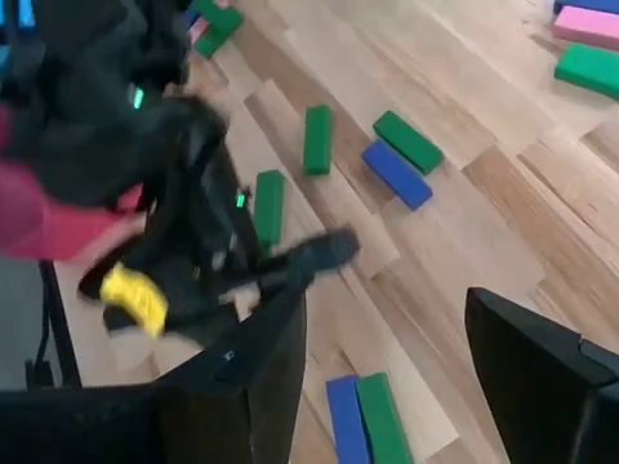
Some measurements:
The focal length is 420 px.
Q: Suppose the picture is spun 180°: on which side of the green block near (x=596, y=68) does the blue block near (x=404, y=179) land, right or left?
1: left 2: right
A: 2
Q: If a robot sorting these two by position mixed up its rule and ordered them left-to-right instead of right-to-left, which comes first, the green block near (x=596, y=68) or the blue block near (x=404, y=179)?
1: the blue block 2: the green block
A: 1
